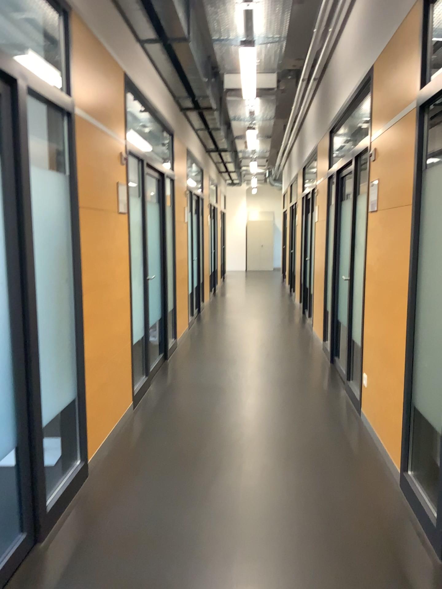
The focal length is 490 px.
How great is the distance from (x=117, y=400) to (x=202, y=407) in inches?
29.7

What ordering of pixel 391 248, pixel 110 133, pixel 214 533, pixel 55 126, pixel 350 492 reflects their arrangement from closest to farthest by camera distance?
pixel 214 533 < pixel 55 126 < pixel 350 492 < pixel 391 248 < pixel 110 133

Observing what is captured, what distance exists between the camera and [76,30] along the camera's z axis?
266cm

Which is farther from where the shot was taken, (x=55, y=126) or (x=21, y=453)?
(x=55, y=126)

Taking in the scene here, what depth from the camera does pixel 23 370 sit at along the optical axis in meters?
2.14

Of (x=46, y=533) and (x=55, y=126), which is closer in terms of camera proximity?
(x=46, y=533)

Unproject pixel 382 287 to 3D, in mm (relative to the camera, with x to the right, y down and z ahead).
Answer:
(1014, -33, 3113)

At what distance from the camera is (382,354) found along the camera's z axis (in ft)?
10.2

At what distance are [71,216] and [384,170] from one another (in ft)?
6.22

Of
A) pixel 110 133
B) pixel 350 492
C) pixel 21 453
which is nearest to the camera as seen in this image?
pixel 21 453

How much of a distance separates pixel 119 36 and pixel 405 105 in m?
2.01

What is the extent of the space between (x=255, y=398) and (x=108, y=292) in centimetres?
166

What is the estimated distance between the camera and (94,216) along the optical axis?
9.98ft

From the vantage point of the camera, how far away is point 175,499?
2.65 metres

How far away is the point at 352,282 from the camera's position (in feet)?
13.4

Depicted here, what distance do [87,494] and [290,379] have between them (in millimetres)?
2509

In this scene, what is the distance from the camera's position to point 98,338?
316 centimetres

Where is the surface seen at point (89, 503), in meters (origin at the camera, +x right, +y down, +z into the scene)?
(-0.71, 1.13, 2.63)

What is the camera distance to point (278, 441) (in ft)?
11.1

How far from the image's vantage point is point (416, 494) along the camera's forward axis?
8.25 feet

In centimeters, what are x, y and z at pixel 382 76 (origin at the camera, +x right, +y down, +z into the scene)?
(102, -139, 315)

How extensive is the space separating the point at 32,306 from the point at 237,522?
1.43 m

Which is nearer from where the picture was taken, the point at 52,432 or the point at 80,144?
the point at 52,432
